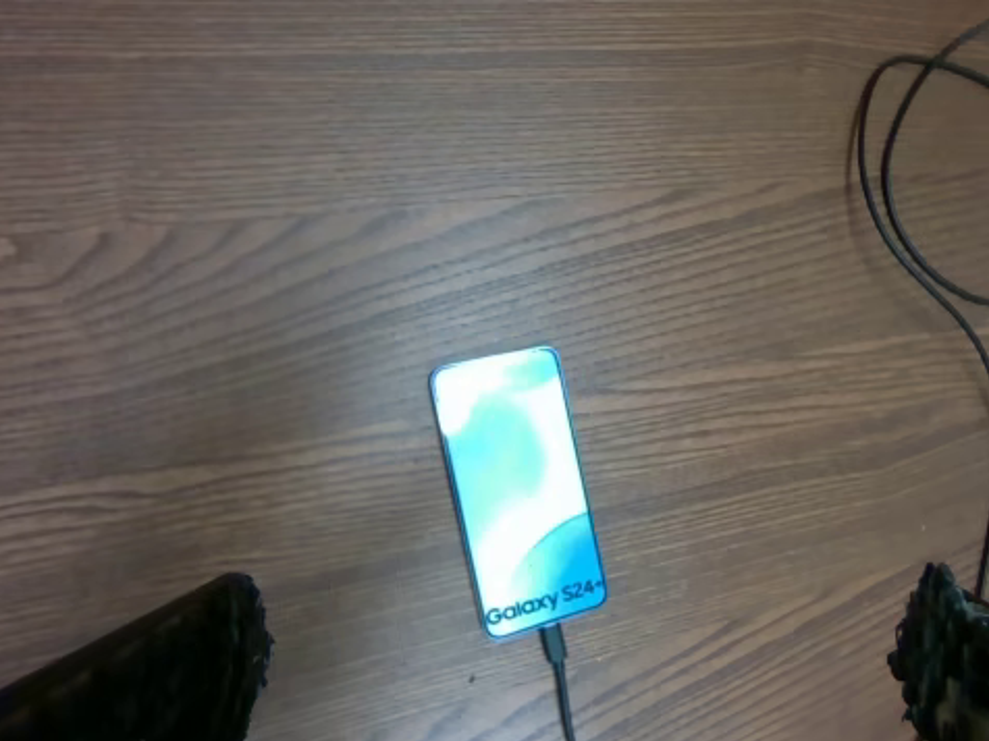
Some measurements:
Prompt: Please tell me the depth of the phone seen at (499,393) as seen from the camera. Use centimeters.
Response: 38.9

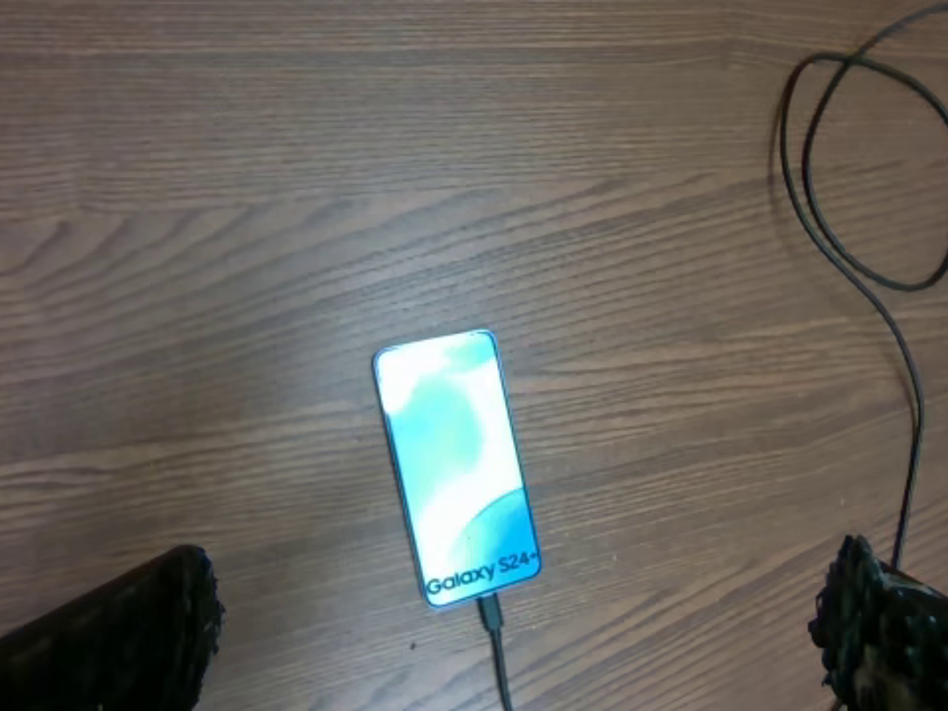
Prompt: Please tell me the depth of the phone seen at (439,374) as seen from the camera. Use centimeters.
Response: 38.9

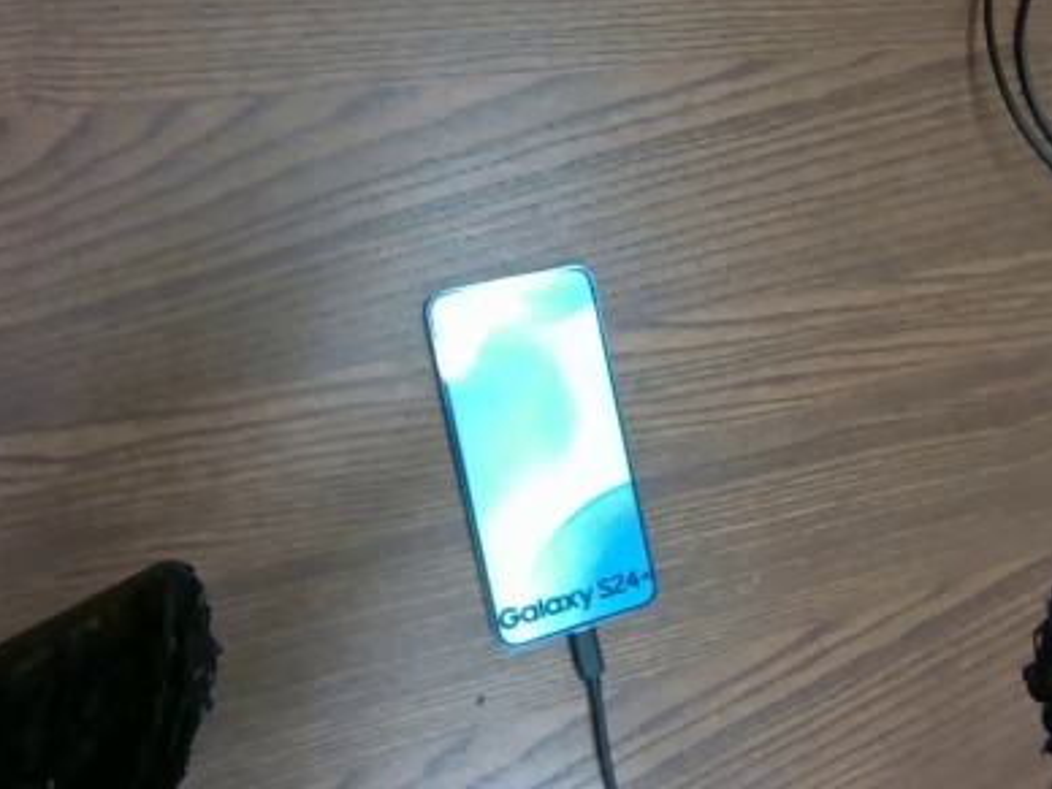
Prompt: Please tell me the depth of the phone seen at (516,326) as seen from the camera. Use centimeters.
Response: 38.9

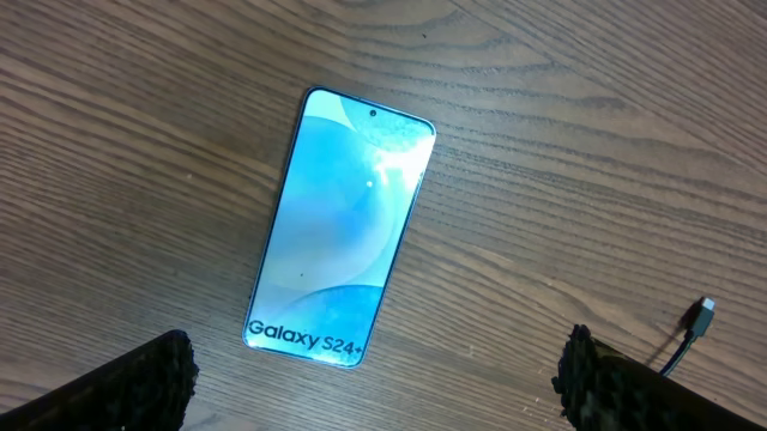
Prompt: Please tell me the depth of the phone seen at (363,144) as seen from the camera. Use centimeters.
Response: 21.6

